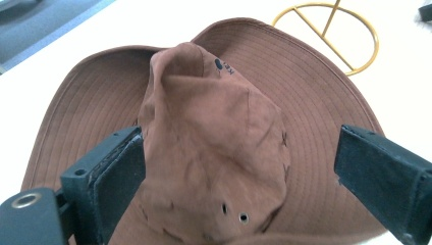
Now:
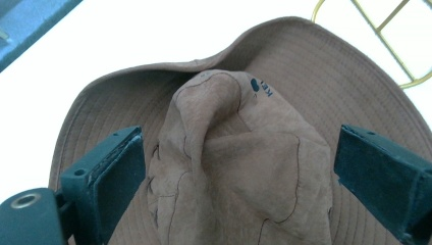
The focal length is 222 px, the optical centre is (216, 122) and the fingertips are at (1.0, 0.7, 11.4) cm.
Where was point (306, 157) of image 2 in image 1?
[255, 104]
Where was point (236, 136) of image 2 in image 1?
[193, 77]
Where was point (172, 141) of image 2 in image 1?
[147, 103]
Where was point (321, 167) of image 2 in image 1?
[269, 114]
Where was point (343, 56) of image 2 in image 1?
[292, 48]
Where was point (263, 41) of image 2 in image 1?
[228, 40]
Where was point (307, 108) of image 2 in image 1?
[267, 90]
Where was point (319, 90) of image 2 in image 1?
[276, 75]
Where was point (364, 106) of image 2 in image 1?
[311, 84]
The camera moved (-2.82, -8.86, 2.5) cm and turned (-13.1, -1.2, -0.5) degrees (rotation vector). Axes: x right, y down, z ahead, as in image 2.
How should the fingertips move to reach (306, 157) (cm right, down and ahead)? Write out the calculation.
Match in image 1: (255, 104)
Lens distortion: small
Without the rotation = (255, 104) rotated by (13.1, 1.2, 0.5) degrees = (262, 51)
Shift in y = 51 − 157 = -106 px
Pixels from centre = 51 − 122 = -71 px
Depth = (focal length × move down − pixels from centre × move ahead) / shift = (222 × (-8.86) − (-71) × 2.5) / (-106) = (-1966.92 − (-177.5)) / (-106) = -1789.42 / (-106) = 16.9 cm
Right of the camera = (x − centre x) × depth / focal length = (306 − 216) × 16.9 / 222 = 6.9 cm
Down from the camera = (y − centre y) × depth / focal length = (157 − 122) × 16.9 / 222 = 2.7 cm
Offset = (right, down, depth) − fingertips = (6.9, 2.7, 16.9) − (1.0, 0.7, 11.4) = (5.9, 2.0, 5.5) cm
Between the fingers? no
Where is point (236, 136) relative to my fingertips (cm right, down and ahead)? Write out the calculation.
Match in image 1: (193, 77)
Lens distortion: small
Without the rotation = (193, 77) rotated by (13.1, 1.2, 0.5) degrees = (197, 21)
Shift in y = 21 − 136 = -115 px
Pixels from centre = 21 − 122 = -101 px
Depth = (focal length × move down − pixels from centre × move ahead) / shift = (222 × (-8.86) − (-101) × 2.5) / (-115) = (-1966.92 − (-252.5)) / (-115) = -1714.42 / (-115) = 14.9 cm
Right of the camera = (x − centre x) × depth / focal length = (236 − 216) × 14.9 / 222 = 1.3 cm
Down from the camera = (y − centre y) × depth / focal length = (136 − 122) × 14.9 / 222 = 0.9 cm
Offset = (right, down, depth) − fingertips = (1.3, 0.9, 14.9) − (1.0, 0.7, 11.4) = (0.3, 0.2, 3.5) cm
Between the fingers? no
